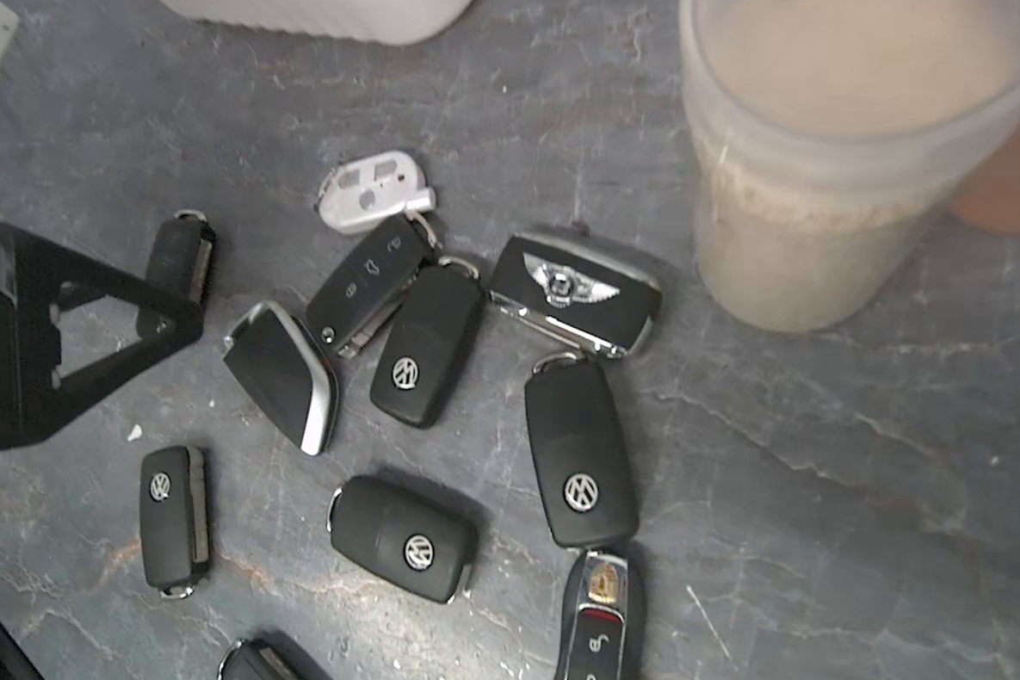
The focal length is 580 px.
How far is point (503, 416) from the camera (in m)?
0.243
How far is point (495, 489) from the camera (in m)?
0.239
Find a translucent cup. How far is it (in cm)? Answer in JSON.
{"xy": [888, 4], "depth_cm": 11.5}
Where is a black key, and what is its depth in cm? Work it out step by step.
Position in the image: (441, 312)
Edges: (391, 325), (466, 354)
Size in pixels = sqrt((466 - 391)^2 + (354 - 325)^2) = 80 px
Real size ≈ 3.5 cm
Depth = focal length * real size / size in pixels = 580 * 3.5 / 80 = 25.4 cm
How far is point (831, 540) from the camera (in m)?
0.192
